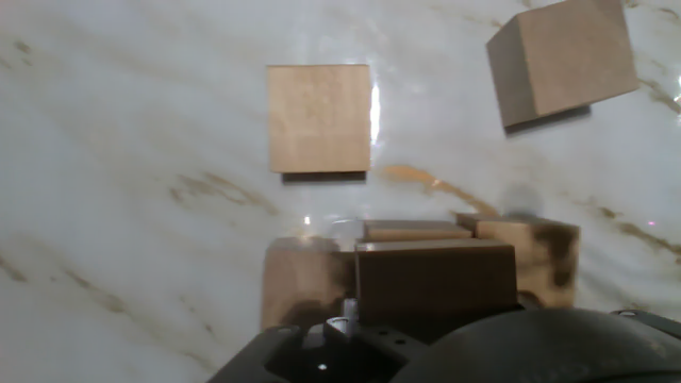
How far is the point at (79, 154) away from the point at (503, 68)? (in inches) 11.2
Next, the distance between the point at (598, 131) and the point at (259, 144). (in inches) 9.1
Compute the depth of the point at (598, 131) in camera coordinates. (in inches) 13.0
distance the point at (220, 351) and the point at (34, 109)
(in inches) 8.2
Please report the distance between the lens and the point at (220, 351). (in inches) 13.1
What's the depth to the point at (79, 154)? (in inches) 12.9
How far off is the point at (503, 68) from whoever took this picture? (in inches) 11.9
